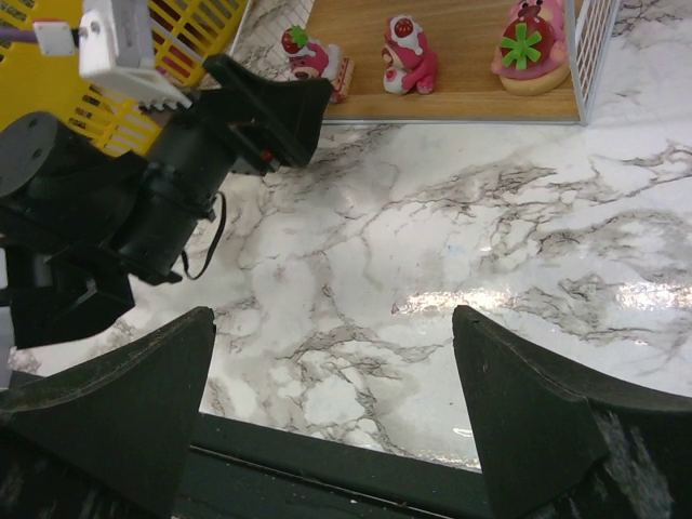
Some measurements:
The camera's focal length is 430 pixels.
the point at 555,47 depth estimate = 11 in.
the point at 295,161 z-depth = 13 in.
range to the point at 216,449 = 16 in.
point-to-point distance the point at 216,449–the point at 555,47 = 17 in.
